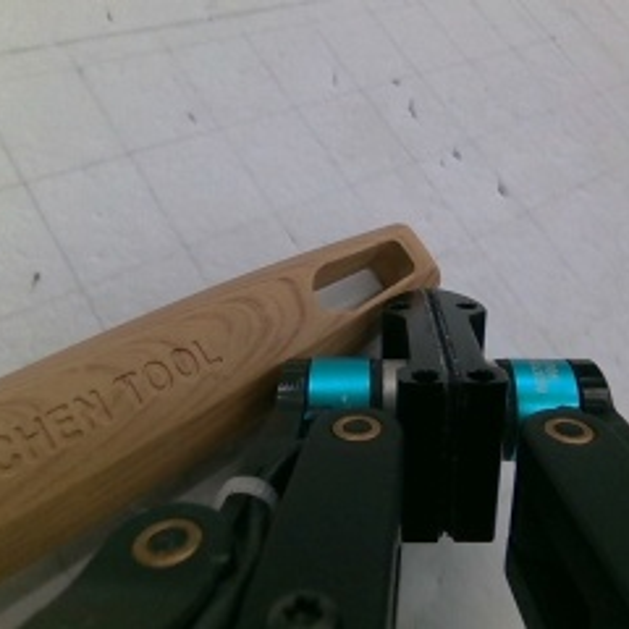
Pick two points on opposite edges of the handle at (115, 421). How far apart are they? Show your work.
Physical size ≈ 2.0 cm
Edges: (80, 344), (148, 494)
Size in pixels = √((148 − 80)² + (494 − 344)²) = 165 px
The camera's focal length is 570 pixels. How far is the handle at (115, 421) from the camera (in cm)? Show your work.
Distance from the camera = focal length × physical size / size in pixels = 570 × 2.0 / 165 = 6.9 cm
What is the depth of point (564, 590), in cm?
6.0
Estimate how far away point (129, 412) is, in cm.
6.7
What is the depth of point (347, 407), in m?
0.076
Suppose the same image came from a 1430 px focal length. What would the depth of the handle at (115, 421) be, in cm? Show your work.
Distance from the camera = focal length × physical size / size in pixels = 1430 × 2.0 / 165 = 17.3 cm
